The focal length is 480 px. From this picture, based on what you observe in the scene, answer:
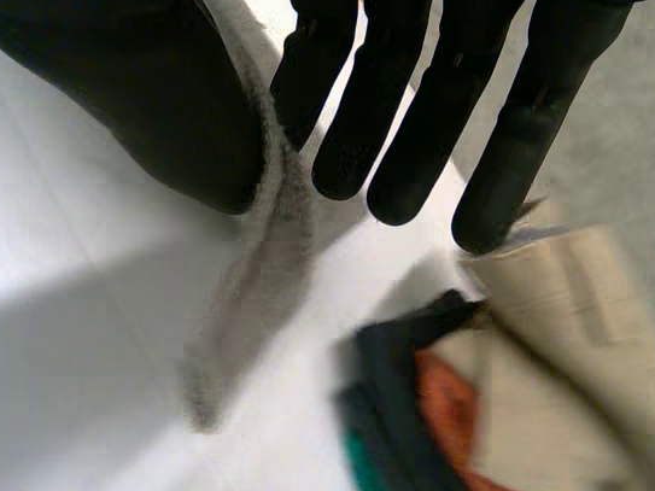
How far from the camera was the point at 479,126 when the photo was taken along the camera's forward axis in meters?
0.66

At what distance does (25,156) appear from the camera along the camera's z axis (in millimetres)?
262

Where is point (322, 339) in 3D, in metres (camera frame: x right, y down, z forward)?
(-0.003, 0.071, 0.361)

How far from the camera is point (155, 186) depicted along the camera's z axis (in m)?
0.31

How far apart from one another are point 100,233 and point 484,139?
53.9 cm

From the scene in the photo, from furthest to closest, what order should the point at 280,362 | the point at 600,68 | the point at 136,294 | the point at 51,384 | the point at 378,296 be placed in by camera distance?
the point at 600,68 > the point at 378,296 > the point at 280,362 > the point at 136,294 > the point at 51,384

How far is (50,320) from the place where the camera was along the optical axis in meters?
0.24

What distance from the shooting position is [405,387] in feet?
0.99

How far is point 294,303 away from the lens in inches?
14.00

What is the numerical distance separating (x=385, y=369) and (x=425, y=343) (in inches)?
1.32

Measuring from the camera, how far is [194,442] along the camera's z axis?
0.26 metres

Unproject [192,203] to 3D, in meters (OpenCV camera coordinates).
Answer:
(-0.092, -0.029, 0.326)

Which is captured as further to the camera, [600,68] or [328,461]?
[600,68]

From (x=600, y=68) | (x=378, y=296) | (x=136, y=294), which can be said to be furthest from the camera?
(x=600, y=68)

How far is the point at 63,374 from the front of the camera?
9.19 inches

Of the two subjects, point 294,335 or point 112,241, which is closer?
point 112,241

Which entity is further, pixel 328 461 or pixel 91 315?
pixel 328 461

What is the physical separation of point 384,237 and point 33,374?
325 millimetres

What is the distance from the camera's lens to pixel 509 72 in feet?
2.01

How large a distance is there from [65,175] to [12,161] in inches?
1.05

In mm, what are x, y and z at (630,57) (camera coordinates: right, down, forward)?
(351, -218, 537)

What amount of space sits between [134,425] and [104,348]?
0.141ft

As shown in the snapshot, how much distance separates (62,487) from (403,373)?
0.19 m
